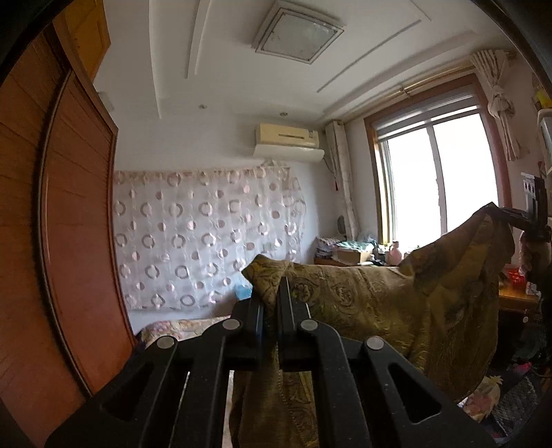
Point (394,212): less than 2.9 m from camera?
yes

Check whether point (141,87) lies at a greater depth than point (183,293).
no

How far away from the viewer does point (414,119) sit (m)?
1.54

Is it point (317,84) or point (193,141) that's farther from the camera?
point (193,141)

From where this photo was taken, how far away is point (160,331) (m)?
1.17

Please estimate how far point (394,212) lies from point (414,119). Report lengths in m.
1.03

